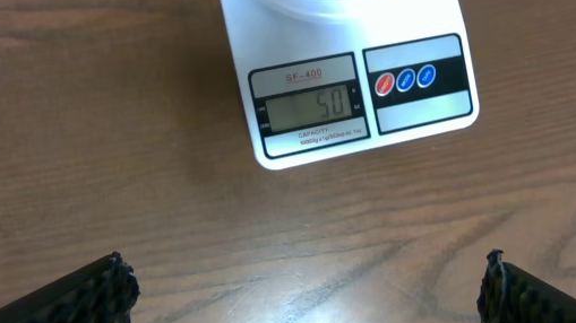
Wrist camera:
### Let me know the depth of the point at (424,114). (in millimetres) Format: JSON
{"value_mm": 231}

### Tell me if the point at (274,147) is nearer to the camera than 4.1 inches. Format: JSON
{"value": false}

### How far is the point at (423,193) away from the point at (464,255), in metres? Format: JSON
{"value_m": 0.050}

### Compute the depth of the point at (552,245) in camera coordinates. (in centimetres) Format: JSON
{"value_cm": 24.6}

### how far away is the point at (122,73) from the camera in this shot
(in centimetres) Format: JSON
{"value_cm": 23.9}

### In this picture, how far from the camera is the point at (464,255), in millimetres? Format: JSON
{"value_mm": 243}

